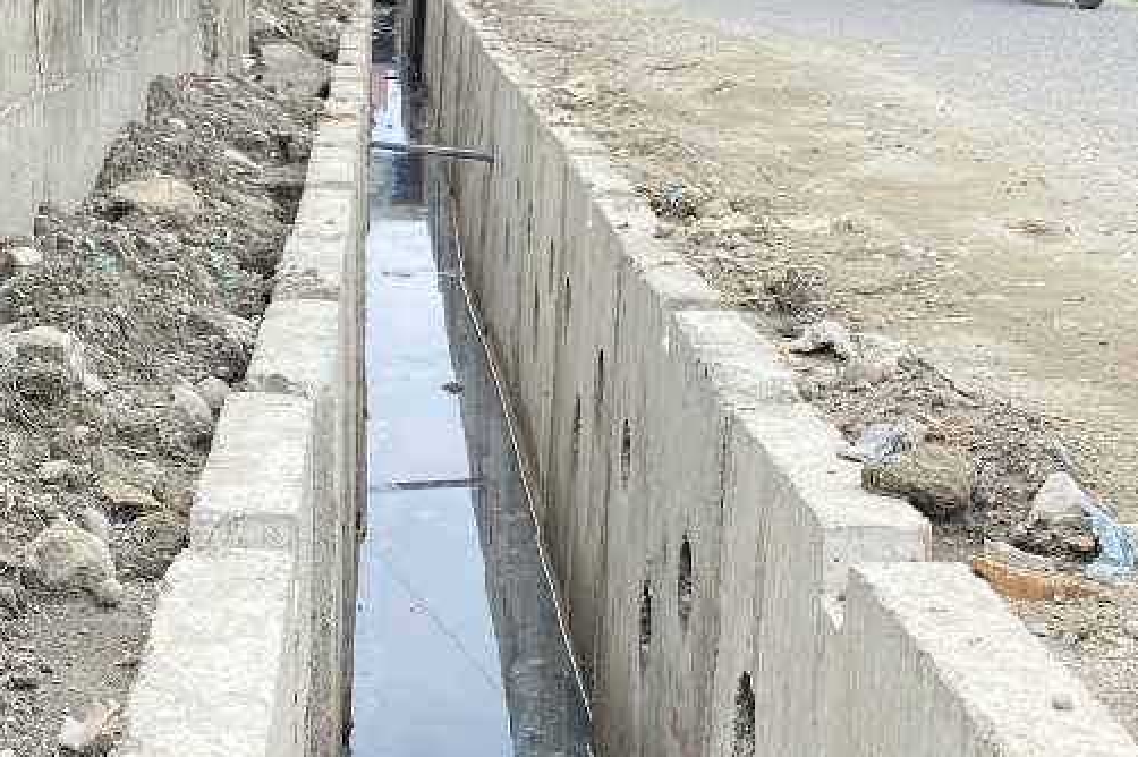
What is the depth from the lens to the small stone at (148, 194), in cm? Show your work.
Edges: (104, 195), (200, 195)
True size across the view ≈ 24.7 cm
Size in the image = 200 − 104 = 96 px
Focal length ≈ 2340 px
Depth = focal length × true size ÷ size in the image = 2340 × 24.7 ÷ 96 = 602.1 cm
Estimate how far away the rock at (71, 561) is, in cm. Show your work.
Edges: (21, 563), (123, 588)
True size across the view ≈ 13.9 cm
Size in the image = √((123 − 21)² + (588 − 563)²) = 105 px
Depth = focal length × true size ÷ size in the image = 2340 × 13.9 ÷ 105 = 309.8 cm
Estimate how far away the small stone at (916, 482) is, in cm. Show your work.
Edges: (865, 464), (976, 488)
True size across the view ≈ 16.9 cm
Size in the image = √((976 − 865)² + (488 − 464)²) = 114 px
Depth = focal length × true size ÷ size in the image = 2340 × 16.9 ÷ 114 = 346.9 cm
